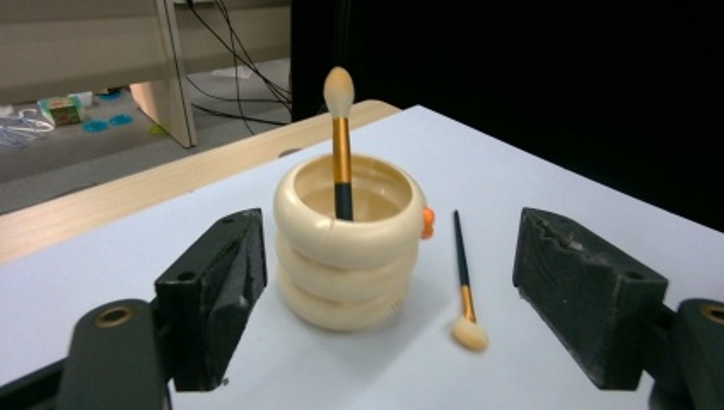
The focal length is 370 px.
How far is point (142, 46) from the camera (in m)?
1.38
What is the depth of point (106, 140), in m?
1.69
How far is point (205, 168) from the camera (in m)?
0.46
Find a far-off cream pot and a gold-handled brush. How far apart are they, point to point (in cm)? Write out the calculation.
Far-off cream pot: at (347, 260), depth ≈ 21.7 cm
Gold-handled brush: at (338, 82), depth ≈ 26.1 cm
Offset in the image plane ≈ 11.9 cm
Depth offset = 26.1 − 21.7 = 4.4 cm
Total distance = √(offset in the image plane² + depth offset²) = √(11.9² + 4.4²) = 12.7 cm
